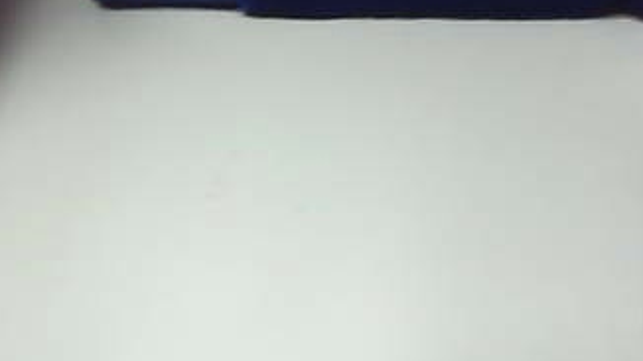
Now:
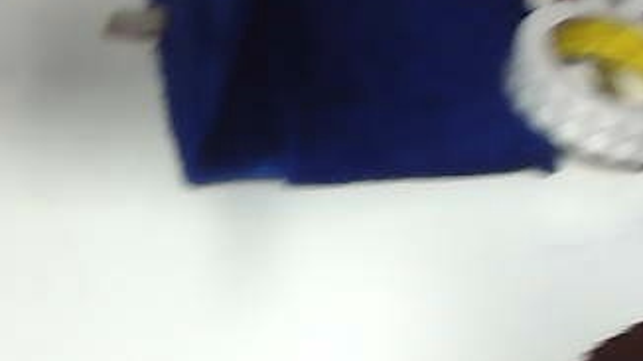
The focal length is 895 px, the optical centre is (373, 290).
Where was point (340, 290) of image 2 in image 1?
[298, 137]
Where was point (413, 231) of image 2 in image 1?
[434, 72]
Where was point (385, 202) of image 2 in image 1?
[396, 36]
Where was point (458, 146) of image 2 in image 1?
out of view
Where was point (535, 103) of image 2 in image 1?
out of view
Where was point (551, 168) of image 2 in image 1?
out of view
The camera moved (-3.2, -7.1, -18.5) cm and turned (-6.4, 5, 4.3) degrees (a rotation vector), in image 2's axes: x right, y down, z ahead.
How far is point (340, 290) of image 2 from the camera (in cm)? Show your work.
Same point in image 1: (298, 137)
Lens distortion: small
Corrected for the turn = (298, 137) rotated by (6.4, -5, -4.3) degrees = (200, 39)
Shift in y = 39 − 290 = -251 px
Pixels from centre = 39 − 290 = -251 px
Depth = (focal length × move down − pixels from centre × move ahead) / shift = (895 × (-7.1) − (-251) × (-18.5)) / (-251) = (-6354.5 − 4643.5) / (-251) = -10998 / (-251) = 43.8 cm
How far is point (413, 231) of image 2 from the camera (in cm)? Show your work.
Same point in image 1: (434, 72)
Lens distortion: small
Corrected for the turn = (434, 72) rotated by (6.4, -5, -4.3) degrees = (336, -38)
Shift in y = -38 − 231 = -269 px
Pixels from centre = -38 − 290 = -328 px
Depth = (focal length × move down − pixels from centre × move ahead) / shift = (895 × (-7.1) − (-328) × (-18.5)) / (-269) = (-6354.5 − 6068) / (-269) = -12422.5 / (-269) = 46.2 cm
